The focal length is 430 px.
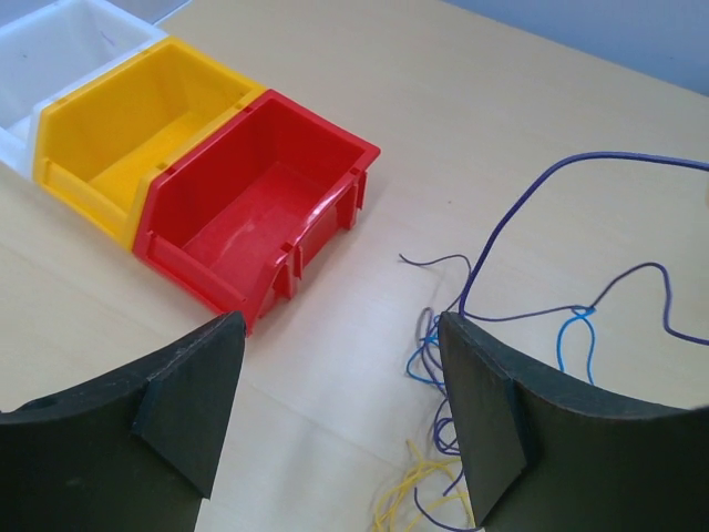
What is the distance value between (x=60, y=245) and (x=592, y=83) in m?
0.63

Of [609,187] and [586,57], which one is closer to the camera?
[609,187]

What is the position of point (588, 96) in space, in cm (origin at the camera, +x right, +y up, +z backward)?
(29.2, 22.1, -54.2)

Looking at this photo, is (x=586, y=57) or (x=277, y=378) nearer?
(x=277, y=378)

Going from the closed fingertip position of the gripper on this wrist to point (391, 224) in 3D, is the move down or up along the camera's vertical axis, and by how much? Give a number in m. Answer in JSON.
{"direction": "up", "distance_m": 0.062}

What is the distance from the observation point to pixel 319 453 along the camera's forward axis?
312 millimetres

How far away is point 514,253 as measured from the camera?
413 mm

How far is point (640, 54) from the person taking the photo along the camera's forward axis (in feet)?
1.91

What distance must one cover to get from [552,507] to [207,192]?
1.170ft

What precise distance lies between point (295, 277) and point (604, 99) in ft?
1.53

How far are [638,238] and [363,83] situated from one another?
0.35m

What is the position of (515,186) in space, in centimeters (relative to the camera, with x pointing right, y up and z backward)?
(16.7, 9.0, -45.6)

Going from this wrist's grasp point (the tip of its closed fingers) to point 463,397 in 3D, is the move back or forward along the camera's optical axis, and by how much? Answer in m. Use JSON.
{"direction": "back", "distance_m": 0.029}

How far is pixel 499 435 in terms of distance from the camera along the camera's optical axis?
0.09 meters

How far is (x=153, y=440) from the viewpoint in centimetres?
8.6

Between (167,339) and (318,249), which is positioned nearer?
(167,339)

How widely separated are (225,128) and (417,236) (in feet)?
0.64

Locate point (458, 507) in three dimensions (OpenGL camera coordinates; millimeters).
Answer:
(71, -165, -302)

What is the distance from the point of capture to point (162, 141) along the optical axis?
43.9 cm

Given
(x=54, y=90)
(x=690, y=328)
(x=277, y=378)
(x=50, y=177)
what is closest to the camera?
(x=277, y=378)

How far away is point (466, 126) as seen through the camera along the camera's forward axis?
0.49m

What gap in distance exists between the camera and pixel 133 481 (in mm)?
78

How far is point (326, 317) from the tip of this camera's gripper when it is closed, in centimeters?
21.8

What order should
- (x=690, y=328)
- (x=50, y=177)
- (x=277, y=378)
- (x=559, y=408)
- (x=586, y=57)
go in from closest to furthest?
(x=559, y=408)
(x=277, y=378)
(x=50, y=177)
(x=690, y=328)
(x=586, y=57)

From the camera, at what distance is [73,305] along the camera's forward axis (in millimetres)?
352

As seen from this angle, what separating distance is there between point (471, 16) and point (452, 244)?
0.40 meters

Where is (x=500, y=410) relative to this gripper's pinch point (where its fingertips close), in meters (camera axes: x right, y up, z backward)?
(0.036, -0.013, 0.059)
